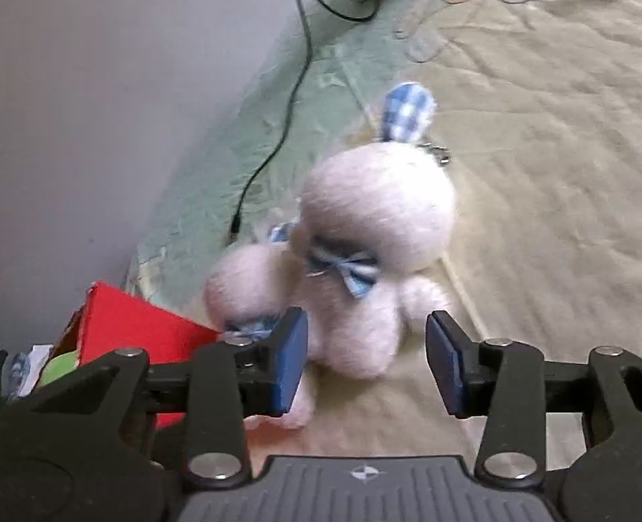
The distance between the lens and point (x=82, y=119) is 65.8 centimetres.
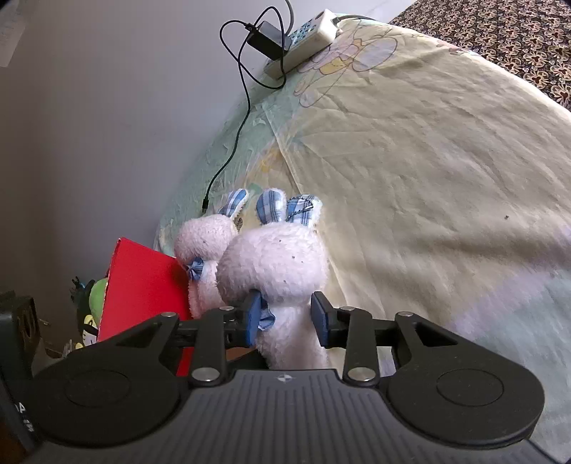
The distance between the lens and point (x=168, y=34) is 41.0 centimetres.
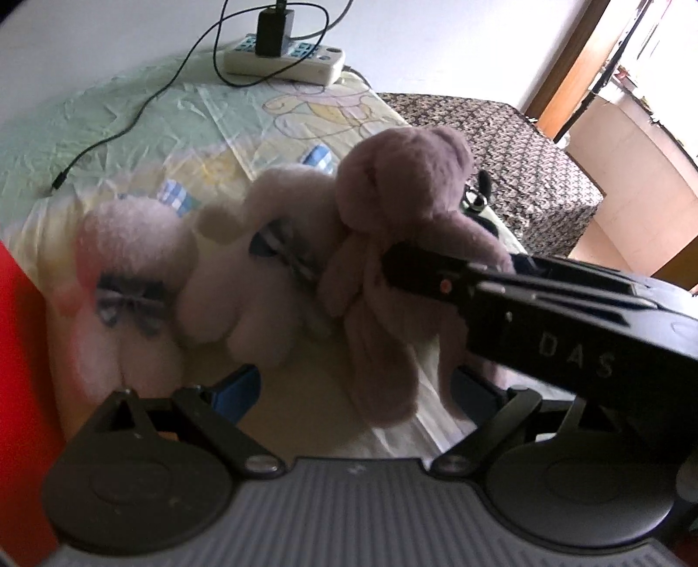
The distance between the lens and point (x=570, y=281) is 12.4 centimetres.
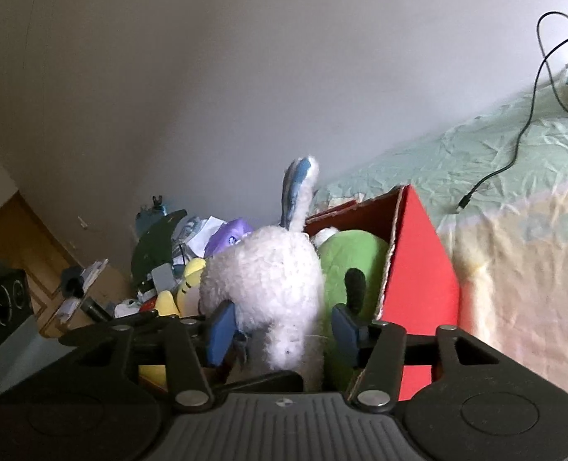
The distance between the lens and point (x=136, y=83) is 73.7 centimetres.
